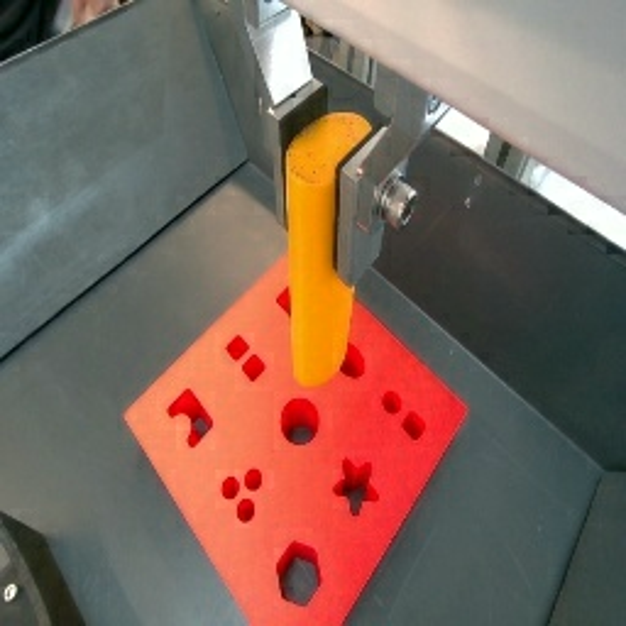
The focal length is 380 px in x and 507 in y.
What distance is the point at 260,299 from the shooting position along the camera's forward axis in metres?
0.410

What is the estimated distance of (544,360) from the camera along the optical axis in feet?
1.256

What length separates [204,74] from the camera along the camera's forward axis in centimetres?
54.4

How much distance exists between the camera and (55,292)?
45.6cm

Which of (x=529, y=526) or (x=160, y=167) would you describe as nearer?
(x=529, y=526)

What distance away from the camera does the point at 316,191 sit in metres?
0.120

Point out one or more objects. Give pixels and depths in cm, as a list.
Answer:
- peg [319,306]: 15.8 cm
- red block [306,468]: 32.9 cm

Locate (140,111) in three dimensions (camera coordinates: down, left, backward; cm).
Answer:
(-20.0, 21.9, -50.1)

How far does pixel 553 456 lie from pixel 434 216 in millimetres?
222

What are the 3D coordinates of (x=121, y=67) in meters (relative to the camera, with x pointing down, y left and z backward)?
(-0.237, 0.237, -0.485)

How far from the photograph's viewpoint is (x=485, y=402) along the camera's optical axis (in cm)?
41.1

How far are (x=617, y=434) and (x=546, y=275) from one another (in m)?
0.133

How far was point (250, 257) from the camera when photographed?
50.1 cm

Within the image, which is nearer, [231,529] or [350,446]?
[231,529]

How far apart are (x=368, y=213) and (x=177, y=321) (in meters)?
0.383

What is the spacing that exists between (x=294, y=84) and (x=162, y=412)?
0.287 m

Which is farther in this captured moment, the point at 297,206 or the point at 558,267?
the point at 558,267

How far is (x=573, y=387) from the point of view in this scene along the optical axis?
0.372 metres
